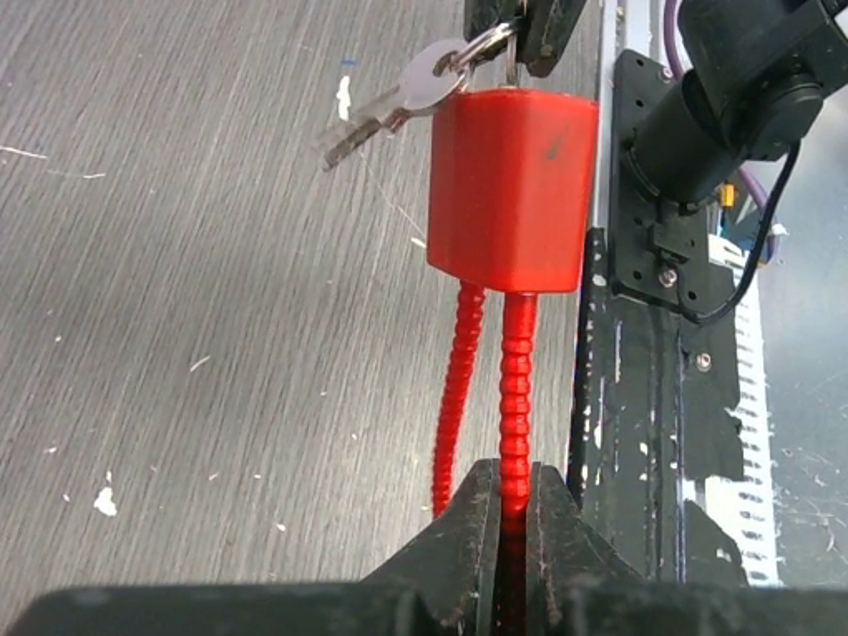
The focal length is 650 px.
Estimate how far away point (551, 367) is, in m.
0.347
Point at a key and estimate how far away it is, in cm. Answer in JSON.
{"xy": [424, 90], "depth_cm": 10.3}
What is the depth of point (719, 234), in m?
0.444
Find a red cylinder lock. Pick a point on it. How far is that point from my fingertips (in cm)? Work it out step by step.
Where the fingertips would meet: pixel (508, 475), depth ~ 14.9 cm
Red cylinder lock: pixel (511, 166), depth ~ 9.5 cm
Forward = object depth - fingertip depth = 9.5 - 14.9 = -5.4 cm
Right of the fingertips ~ 0.1 cm
Down from the fingertips ~ -5.1 cm
Distance = sqrt(forward**2 + right**2 + down**2) = sqrt((-5.4)**2 + 0.1**2 + (-5.1)**2) = 7.4 cm
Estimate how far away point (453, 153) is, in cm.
10.3
